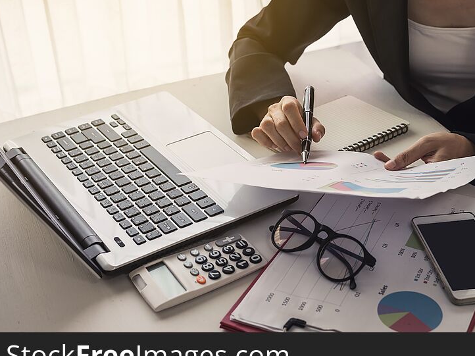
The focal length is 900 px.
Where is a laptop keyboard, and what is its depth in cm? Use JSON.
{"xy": [131, 179], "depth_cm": 96.2}
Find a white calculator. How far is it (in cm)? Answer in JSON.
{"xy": [195, 270], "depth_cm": 84.8}
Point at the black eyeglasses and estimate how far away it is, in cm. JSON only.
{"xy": [330, 246], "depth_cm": 87.2}
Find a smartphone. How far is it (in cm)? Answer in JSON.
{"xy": [466, 259], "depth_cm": 84.7}
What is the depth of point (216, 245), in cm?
88.1
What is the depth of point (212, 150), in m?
1.03
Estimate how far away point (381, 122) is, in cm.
110.7
